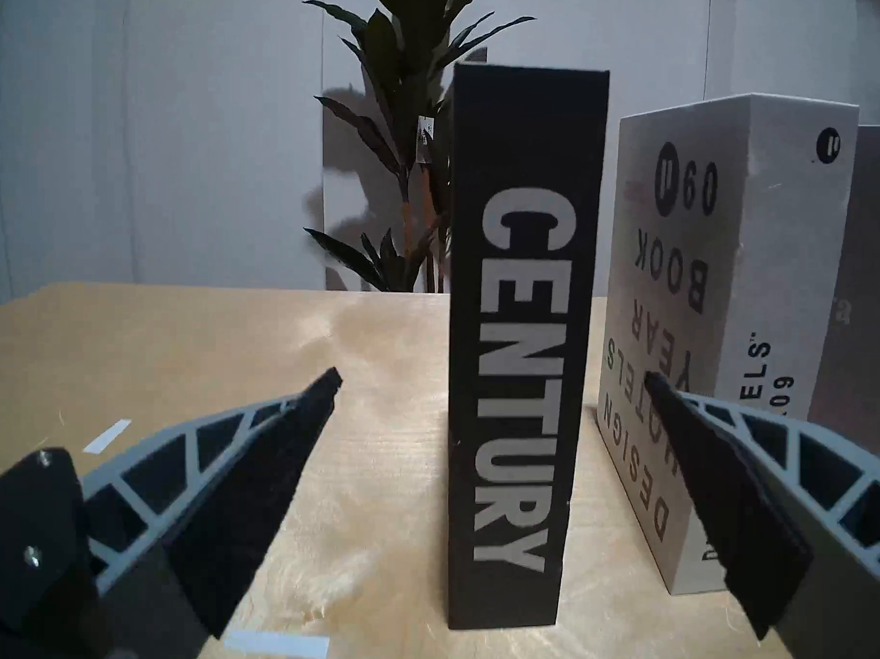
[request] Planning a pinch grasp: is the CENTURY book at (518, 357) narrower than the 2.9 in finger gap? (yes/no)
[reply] yes
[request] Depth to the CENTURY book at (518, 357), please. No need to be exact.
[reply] It's 16 cm away.
